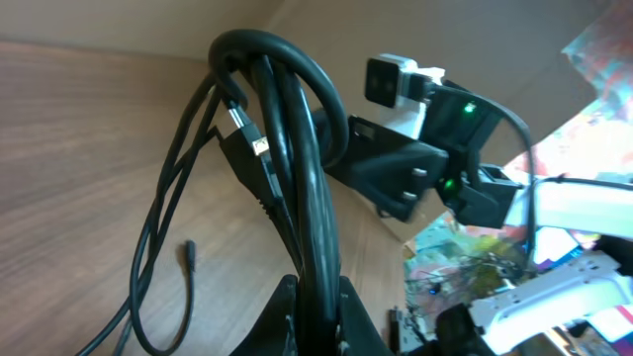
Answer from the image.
Determine whether pixel (144,122) or pixel (580,166) is closer to the camera.
[a] pixel (144,122)
[b] pixel (580,166)
[a]
Estimate the true distance between pixel (494,297) and pixel (463,259).
[a] 4.404 m
[b] 2.340 m
[b]
depth of pixel (406,243) relative to pixel (162,61), how much more
[a] 0.357 m
[b] 0.204 m
[c] 0.116 m
[d] 0.626 m
[a]
Find the distance between pixel (162,61) and pixel (580,166).
[a] 2.628 m
[b] 1.565 m
[a]
Give the depth of pixel (494,297) relative to the camera.
[a] 0.469 m
[b] 0.244 m
[a]
